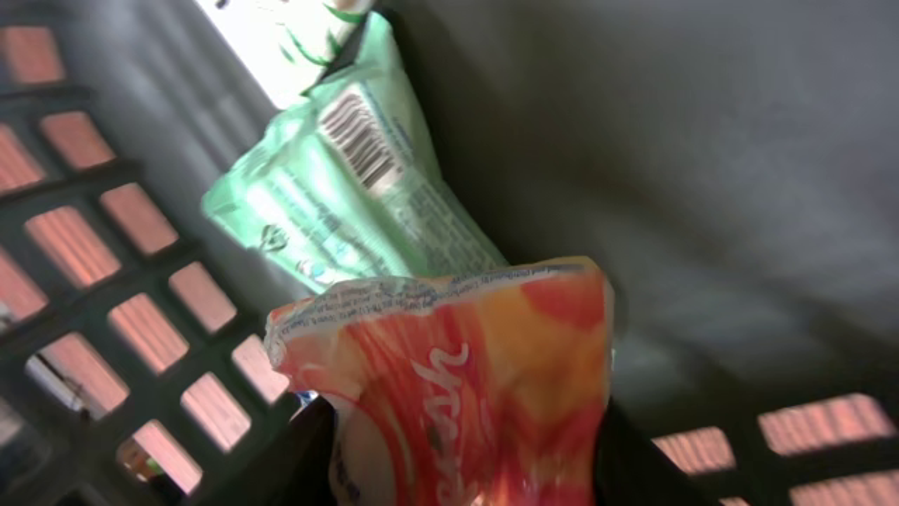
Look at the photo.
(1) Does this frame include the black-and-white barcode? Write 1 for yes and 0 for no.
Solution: 1
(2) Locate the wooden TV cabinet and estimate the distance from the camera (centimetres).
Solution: Not found
